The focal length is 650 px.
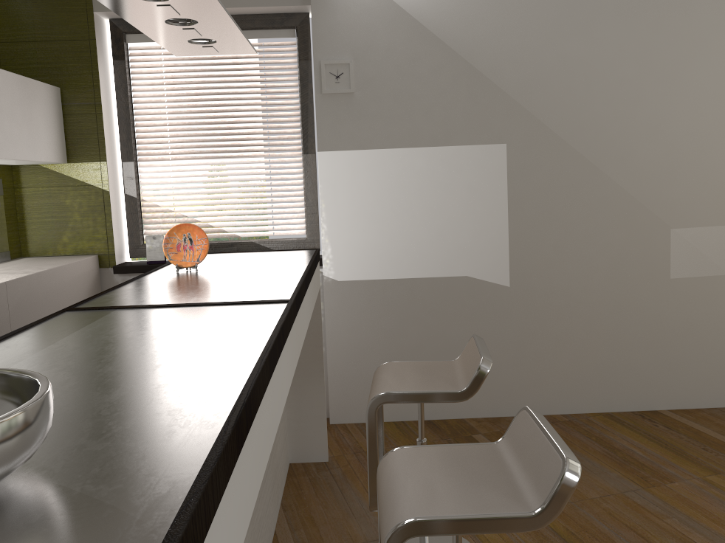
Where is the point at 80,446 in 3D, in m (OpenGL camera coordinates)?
(-0.37, -0.23, -0.87)

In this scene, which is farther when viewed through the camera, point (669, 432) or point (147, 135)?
point (147, 135)

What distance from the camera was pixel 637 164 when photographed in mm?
3819

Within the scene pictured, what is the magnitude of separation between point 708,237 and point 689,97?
834mm

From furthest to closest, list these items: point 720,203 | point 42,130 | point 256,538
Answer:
point 720,203
point 42,130
point 256,538

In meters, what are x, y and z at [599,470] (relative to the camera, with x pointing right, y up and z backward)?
(1.18, -0.99, -3.24)

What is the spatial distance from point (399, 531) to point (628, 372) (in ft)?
9.88

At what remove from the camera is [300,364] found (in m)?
3.39

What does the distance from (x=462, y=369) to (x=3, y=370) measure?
1792 mm

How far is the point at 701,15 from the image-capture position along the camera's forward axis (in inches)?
146

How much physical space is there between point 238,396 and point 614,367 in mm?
3429

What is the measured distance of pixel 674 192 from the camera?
3843 mm

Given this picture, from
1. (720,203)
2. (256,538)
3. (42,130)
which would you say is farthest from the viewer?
(720,203)

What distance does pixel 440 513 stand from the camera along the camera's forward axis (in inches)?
56.1

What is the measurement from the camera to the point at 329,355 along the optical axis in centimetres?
394

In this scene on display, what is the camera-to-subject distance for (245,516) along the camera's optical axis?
996 millimetres

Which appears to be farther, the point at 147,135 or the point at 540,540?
the point at 147,135

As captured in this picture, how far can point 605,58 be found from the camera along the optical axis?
12.2 feet

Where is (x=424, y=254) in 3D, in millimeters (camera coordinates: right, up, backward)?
(369, 103, -3870)

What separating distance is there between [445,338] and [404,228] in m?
0.71

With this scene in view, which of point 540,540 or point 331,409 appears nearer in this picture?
point 540,540

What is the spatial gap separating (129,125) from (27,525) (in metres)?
3.69

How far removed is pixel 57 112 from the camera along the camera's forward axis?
376cm
